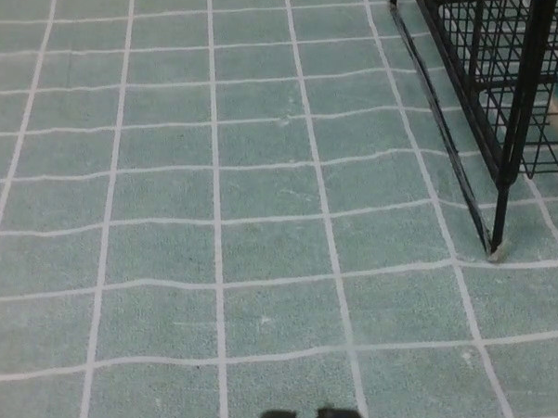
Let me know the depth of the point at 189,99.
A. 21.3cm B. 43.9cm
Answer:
B.
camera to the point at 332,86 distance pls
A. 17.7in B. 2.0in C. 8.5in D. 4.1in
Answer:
A.
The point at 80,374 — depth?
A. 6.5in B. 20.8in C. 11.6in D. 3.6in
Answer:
C.
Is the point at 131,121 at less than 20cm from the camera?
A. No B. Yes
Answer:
A.
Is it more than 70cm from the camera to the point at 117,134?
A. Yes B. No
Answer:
B.
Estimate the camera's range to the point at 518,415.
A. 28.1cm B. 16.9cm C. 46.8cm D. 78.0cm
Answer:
A.
